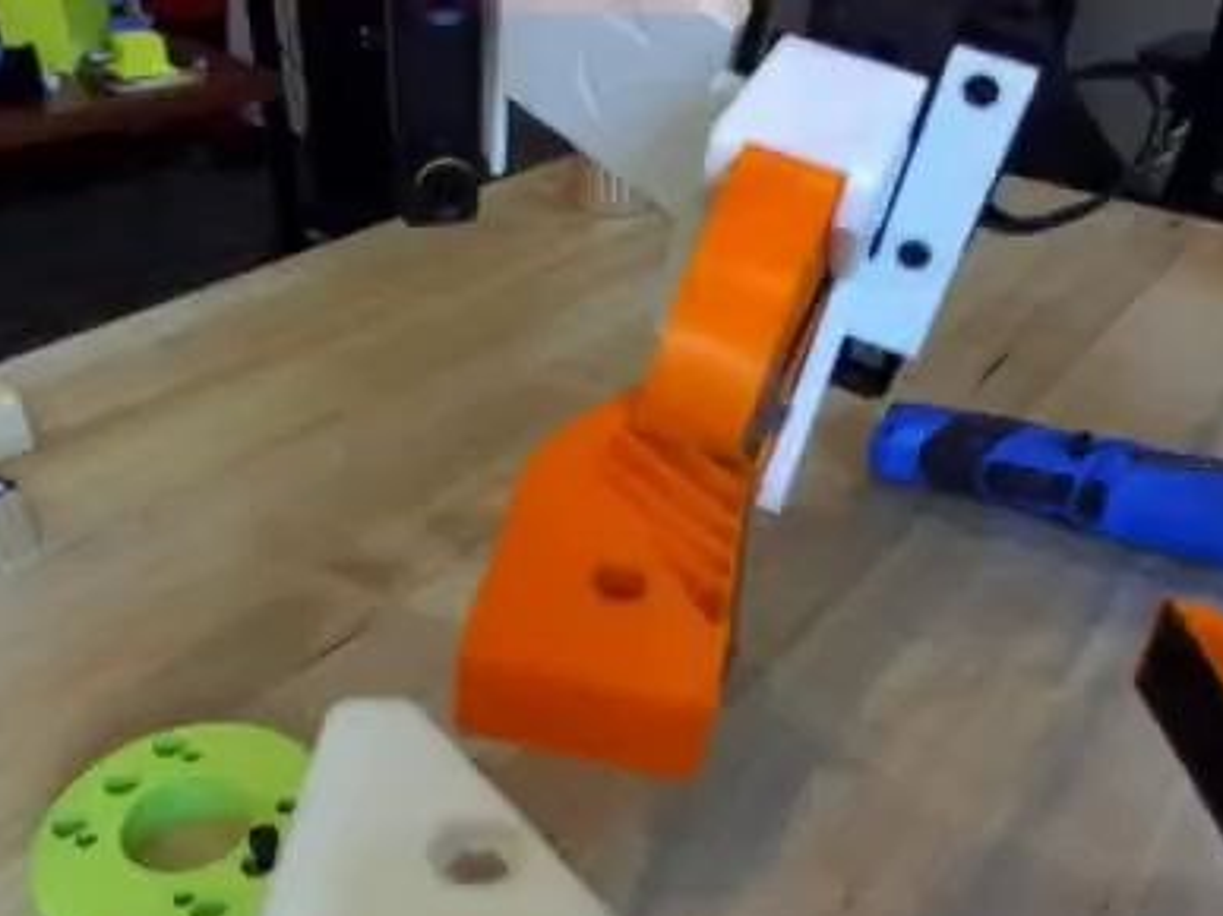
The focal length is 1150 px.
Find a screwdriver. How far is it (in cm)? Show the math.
Location: (1215, 510)
Endpoints: (1140, 549), (1159, 453)
Size in pixels = √((1159 - 1140)² + (549 - 453)²) = 98 px
Actual size ≈ 4.2 cm
Distance = focal length · actual size / size in pixels = 1150 · 4.2 / 98 = 49.3 cm
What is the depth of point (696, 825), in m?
0.38
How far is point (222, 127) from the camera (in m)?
3.56
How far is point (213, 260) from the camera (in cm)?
295.6
